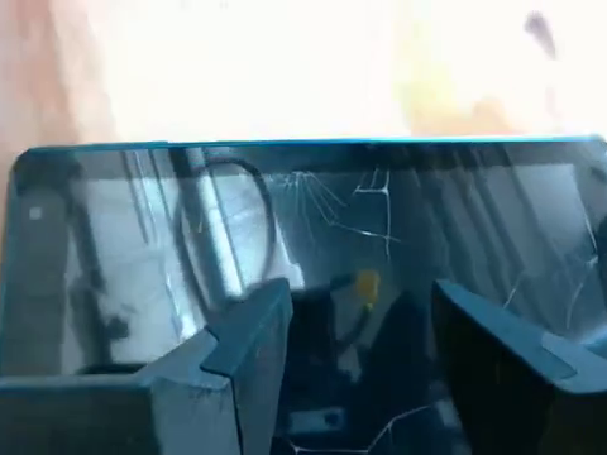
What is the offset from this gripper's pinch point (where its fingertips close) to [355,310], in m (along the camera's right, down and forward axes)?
(-0.002, 0.006, 0.013)

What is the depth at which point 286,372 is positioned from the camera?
0.12 meters

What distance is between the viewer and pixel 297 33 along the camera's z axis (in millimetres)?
146

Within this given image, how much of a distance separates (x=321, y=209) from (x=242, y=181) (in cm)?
2.6

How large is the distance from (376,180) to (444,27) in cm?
7.1

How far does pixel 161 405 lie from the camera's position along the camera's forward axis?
42 mm

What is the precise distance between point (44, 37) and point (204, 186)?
74 millimetres

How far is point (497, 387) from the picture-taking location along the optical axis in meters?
0.07

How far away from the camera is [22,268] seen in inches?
4.63

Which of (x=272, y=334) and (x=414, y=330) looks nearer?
(x=272, y=334)

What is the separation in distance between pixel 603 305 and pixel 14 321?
0.580 feet

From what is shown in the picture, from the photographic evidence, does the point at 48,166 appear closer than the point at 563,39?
Yes

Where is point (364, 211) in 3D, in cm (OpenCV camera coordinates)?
(1.9, -0.5, 12.9)

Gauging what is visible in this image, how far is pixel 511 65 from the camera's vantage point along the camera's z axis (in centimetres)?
15.1

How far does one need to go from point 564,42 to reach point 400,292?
12.4 cm

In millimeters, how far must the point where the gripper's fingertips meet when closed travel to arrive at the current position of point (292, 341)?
26

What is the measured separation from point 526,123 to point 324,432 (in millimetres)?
126

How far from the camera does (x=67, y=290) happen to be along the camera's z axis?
11.7 centimetres

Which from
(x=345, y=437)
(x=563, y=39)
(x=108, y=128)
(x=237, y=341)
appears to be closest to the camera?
(x=237, y=341)

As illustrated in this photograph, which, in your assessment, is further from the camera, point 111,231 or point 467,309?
point 111,231

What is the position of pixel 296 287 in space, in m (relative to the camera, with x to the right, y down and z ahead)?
(-0.002, 0.018, 0.121)

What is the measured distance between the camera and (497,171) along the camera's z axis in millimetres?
136

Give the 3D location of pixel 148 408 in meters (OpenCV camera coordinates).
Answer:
(-0.014, 0.017, 0.039)

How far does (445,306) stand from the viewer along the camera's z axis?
3.62 inches

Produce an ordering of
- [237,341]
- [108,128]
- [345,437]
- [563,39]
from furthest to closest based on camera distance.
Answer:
[563,39] → [108,128] → [345,437] → [237,341]

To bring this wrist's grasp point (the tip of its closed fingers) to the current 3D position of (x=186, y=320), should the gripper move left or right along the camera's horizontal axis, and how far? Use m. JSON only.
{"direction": "left", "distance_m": 0.050}

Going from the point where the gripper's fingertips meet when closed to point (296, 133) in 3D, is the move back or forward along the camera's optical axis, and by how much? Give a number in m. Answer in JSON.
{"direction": "forward", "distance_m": 0.028}
